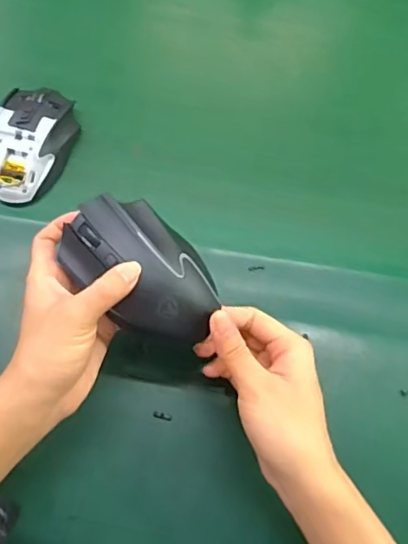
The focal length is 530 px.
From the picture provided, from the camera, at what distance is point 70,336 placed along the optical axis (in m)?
0.326

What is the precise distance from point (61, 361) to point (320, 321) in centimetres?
21.9

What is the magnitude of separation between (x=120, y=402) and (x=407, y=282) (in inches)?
10.25

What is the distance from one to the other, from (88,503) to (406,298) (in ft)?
0.970

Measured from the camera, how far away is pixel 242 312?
0.386 meters

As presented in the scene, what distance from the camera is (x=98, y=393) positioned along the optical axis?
41.3cm

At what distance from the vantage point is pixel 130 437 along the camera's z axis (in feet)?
1.351

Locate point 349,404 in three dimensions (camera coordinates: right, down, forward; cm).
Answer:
(11.0, 9.9, 43.8)

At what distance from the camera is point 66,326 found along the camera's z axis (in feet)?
1.072

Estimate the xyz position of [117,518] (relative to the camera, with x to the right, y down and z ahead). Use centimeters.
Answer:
(-6.4, 17.1, 39.8)

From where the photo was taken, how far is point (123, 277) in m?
0.332

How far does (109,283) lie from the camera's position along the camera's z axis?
32.6 centimetres

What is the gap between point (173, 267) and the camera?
349 mm

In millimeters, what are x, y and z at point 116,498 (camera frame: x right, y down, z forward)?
(-65, 159, 402)

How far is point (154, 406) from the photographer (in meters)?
0.417
